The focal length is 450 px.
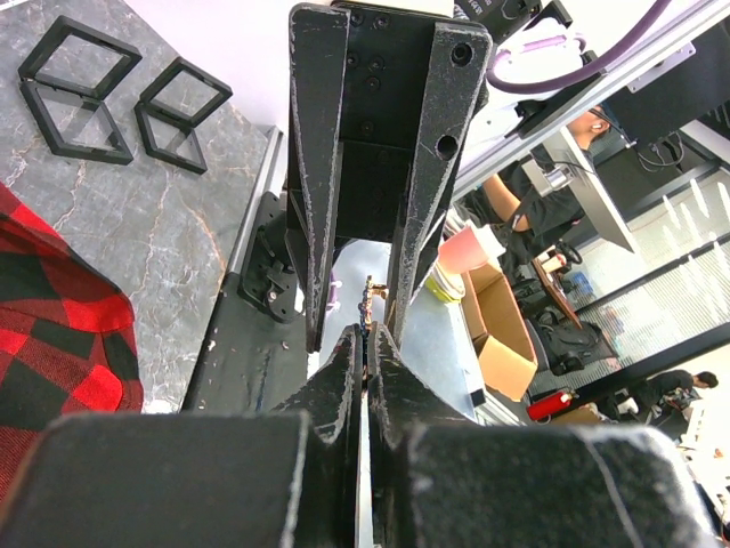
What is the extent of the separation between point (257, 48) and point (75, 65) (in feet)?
0.96

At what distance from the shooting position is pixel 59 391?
0.825 feet

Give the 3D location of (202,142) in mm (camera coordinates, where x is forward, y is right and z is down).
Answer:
(545, -206, -164)

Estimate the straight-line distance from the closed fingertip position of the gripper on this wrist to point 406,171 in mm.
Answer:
84

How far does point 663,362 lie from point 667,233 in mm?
1308

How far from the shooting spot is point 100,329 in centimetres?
30.4

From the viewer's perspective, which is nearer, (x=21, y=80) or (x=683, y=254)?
(x=21, y=80)

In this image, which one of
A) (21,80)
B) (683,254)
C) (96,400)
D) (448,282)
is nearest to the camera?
(96,400)

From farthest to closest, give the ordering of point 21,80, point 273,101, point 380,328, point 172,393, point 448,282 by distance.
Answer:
point 448,282
point 273,101
point 21,80
point 172,393
point 380,328

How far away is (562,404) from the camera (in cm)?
391.7

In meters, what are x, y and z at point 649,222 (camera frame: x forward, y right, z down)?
(4.348, 2.735, -0.528)

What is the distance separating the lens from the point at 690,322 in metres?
3.89

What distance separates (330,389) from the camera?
89 millimetres

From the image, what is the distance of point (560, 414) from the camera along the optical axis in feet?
12.95

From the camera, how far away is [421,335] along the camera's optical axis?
770mm

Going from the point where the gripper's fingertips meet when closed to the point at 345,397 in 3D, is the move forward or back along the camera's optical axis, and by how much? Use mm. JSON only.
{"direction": "back", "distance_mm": 64}

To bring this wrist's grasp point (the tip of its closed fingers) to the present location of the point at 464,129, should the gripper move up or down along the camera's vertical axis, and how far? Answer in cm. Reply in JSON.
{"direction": "up", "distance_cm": 7.4}

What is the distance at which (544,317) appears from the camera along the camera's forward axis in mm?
3995

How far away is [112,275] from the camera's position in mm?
341

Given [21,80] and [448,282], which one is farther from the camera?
[448,282]

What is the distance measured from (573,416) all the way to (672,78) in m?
3.66

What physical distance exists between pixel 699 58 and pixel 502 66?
2.343ft

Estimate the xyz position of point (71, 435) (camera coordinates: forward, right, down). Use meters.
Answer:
(0.033, -0.022, 0.012)

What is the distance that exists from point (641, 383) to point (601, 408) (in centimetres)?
38.4

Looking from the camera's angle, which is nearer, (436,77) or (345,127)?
(436,77)

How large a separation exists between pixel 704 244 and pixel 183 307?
4.83 m

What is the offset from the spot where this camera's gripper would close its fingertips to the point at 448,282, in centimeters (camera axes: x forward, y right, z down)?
(77.2, 16.2, -0.5)
